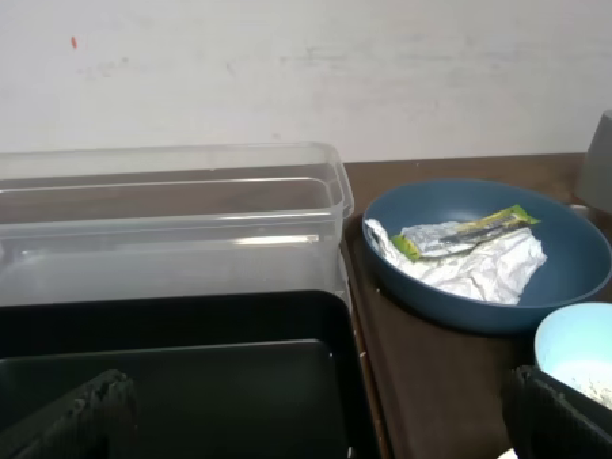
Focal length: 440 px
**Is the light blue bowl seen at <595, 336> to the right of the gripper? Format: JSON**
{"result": true}

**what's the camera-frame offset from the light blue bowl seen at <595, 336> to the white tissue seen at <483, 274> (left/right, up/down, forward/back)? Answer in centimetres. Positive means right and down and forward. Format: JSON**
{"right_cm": -5.4, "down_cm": -3.7, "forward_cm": 6.0}

